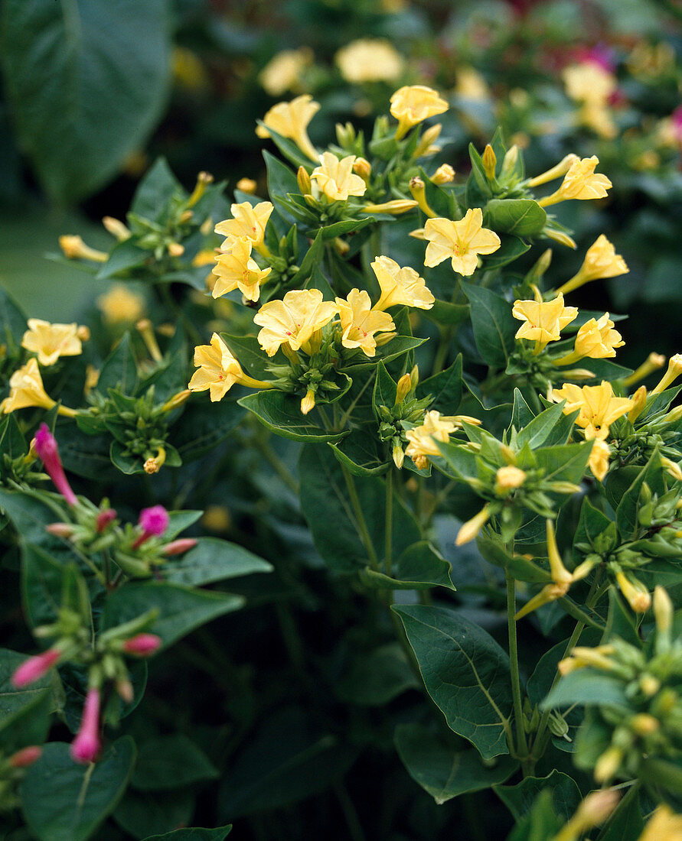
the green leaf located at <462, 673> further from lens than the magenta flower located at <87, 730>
Yes.
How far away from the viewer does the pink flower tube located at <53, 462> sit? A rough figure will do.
40 cm.
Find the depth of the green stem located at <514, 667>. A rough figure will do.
42 cm.
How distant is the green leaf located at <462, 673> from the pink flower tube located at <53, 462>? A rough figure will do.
20 cm.
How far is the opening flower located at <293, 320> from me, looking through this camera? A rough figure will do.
41 cm.
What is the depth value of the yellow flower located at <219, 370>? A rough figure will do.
43 cm.
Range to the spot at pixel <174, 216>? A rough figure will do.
52 cm.
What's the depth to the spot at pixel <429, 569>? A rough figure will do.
45 cm.
